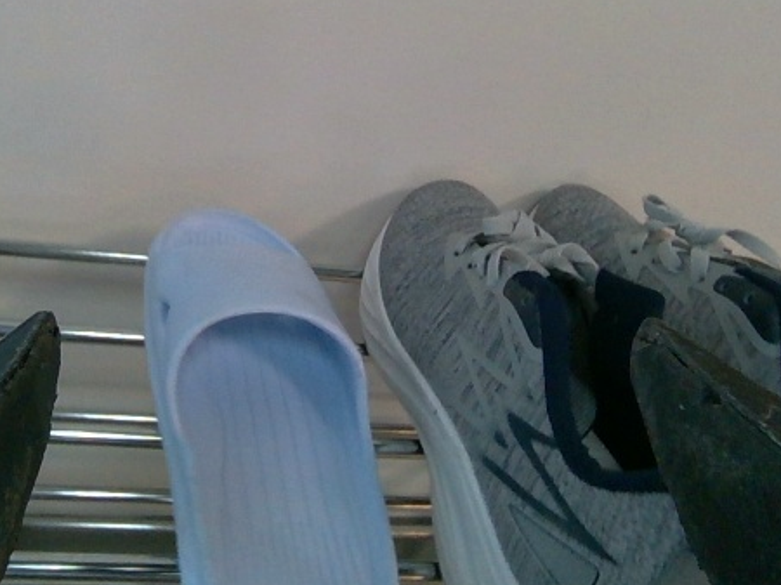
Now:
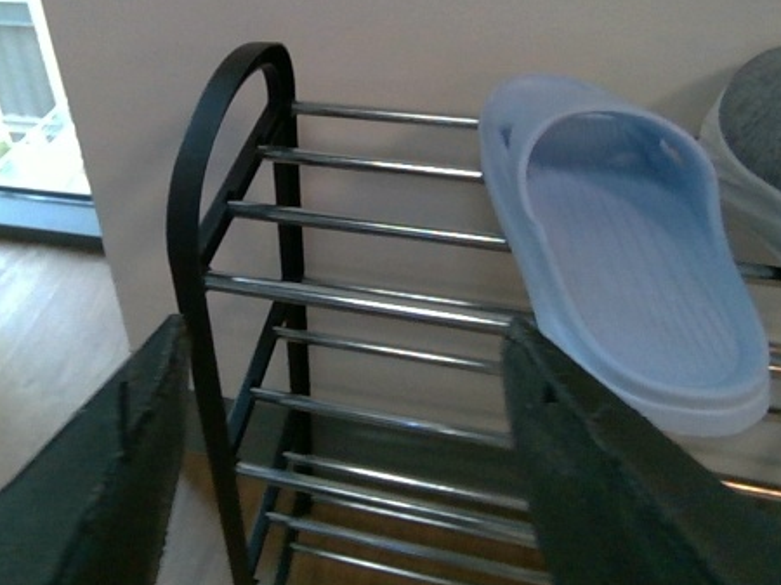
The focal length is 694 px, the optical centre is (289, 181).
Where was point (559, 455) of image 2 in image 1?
on the gripper
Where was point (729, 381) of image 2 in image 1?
out of view
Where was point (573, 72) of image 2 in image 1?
[252, 192]
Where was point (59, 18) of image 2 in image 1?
out of view
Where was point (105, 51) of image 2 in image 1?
out of view
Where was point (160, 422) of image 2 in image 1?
on the gripper
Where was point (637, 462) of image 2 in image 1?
on the gripper
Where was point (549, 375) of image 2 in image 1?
on the gripper
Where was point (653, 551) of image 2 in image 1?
on the gripper
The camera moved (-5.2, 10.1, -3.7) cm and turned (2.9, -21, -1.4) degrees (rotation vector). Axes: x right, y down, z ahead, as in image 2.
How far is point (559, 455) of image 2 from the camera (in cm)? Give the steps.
Same point in image 1: it moves with the camera, so can't triangulate
Depth ~ 8.1 cm
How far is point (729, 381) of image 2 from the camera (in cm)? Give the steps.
Same point in image 1: out of view, so can't triangulate
Depth ~ 24.5 cm
